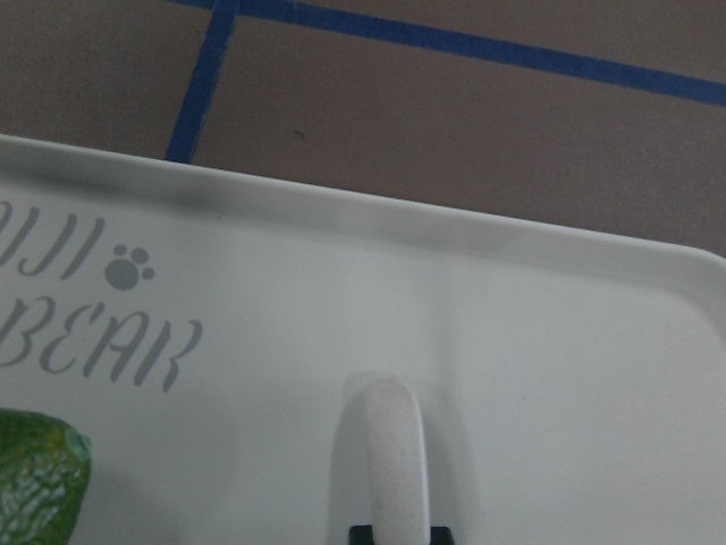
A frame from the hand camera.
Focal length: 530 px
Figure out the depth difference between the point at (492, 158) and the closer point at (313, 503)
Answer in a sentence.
Relative to the camera, the point at (492, 158) is deeper than the point at (313, 503) by 3.3 cm.
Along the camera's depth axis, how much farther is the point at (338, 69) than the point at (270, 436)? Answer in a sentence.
The depth gap between the point at (270, 436) and the farther point at (338, 69) is 3.7 cm.
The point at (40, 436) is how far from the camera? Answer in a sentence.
In this image, the depth of the point at (40, 436) is roughly 12.8 cm.
